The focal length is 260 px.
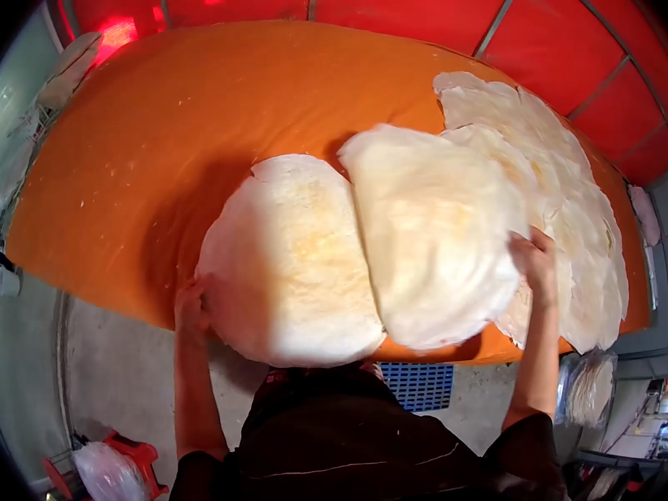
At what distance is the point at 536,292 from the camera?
302 mm

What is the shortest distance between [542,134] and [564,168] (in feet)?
0.582

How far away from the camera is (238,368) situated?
1060 millimetres

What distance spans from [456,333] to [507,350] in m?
0.300

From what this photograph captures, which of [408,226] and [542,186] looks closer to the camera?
[408,226]

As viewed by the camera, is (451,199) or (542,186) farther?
(542,186)

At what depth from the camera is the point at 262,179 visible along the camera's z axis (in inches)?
16.81

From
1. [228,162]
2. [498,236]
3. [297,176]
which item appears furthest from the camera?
[228,162]

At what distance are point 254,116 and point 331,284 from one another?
1.493 ft

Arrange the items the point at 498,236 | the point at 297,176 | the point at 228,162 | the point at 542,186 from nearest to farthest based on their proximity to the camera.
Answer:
the point at 498,236, the point at 297,176, the point at 228,162, the point at 542,186

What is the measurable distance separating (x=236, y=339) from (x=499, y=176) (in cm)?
52.3

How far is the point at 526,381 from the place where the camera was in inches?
10.54

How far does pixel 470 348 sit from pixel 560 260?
45.5 centimetres

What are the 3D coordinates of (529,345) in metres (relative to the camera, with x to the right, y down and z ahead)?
(0.305, 0.149, 0.296)

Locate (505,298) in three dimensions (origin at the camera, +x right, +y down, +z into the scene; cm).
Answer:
(27.5, 7.7, 34.1)

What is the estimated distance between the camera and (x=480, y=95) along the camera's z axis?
70.8 cm

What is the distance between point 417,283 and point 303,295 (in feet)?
0.610

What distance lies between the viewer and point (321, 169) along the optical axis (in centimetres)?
45.0

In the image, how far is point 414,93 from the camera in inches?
26.37

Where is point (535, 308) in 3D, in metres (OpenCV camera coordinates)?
(0.316, 0.091, 0.305)

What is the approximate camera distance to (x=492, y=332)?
18.39 inches

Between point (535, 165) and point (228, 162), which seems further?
point (535, 165)

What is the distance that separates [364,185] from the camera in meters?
0.426
